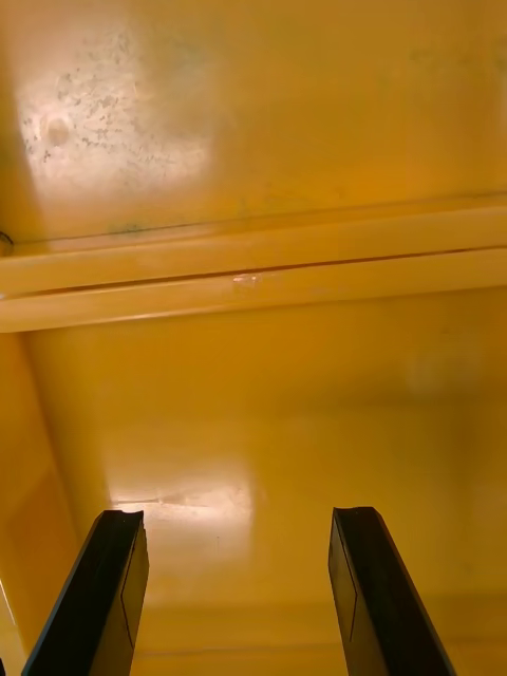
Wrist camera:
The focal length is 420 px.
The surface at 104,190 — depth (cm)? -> 22.5
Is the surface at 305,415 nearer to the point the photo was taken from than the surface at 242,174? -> no
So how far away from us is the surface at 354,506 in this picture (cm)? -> 27.0
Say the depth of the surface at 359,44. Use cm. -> 20.0
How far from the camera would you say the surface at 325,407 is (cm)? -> 25.2
